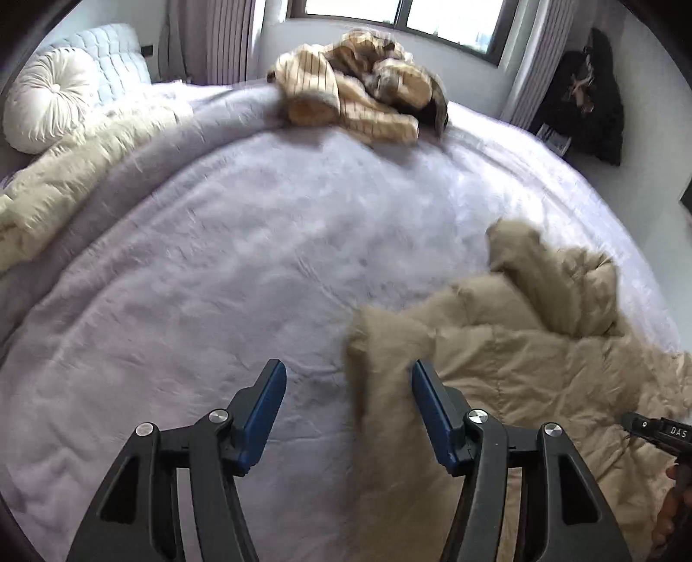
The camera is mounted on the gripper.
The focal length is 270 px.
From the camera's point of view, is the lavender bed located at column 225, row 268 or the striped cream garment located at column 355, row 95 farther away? the striped cream garment
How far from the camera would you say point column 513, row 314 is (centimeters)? about 18.6cm
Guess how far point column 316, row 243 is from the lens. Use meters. about 0.271m
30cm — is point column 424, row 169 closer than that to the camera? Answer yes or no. no
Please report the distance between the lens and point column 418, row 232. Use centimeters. about 29.8cm
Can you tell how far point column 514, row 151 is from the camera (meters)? about 0.583m
